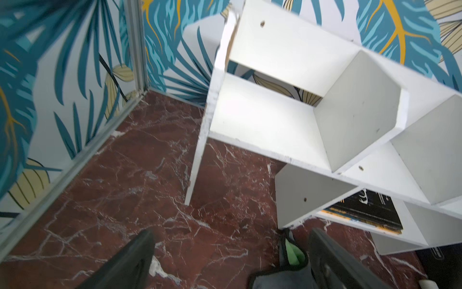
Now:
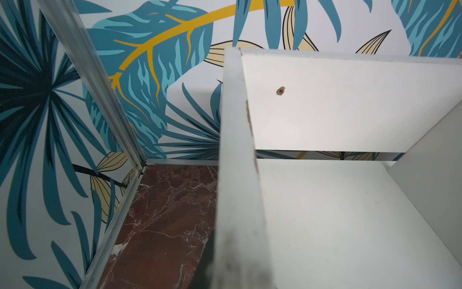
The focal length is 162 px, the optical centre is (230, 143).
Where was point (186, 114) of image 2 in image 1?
[194, 56]
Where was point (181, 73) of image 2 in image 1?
[200, 17]
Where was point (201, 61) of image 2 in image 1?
[218, 13]
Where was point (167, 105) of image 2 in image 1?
[181, 42]
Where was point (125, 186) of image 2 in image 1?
[126, 100]
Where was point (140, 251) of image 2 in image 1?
[134, 141]
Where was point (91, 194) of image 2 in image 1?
[104, 87]
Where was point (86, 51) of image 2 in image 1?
out of view
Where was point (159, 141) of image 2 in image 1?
[164, 73]
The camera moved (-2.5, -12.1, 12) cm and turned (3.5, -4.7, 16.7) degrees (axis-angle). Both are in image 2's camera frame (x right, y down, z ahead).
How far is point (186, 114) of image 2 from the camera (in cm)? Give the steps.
Match in image 1: (194, 56)
Lens distortion: small, but non-square pixels can throw off triangulation
Depth ≈ 41.9 cm
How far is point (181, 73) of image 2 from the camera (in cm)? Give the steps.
Match in image 1: (200, 17)
Lens distortion: small, but non-square pixels can throw off triangulation
Depth ≈ 35.0 cm
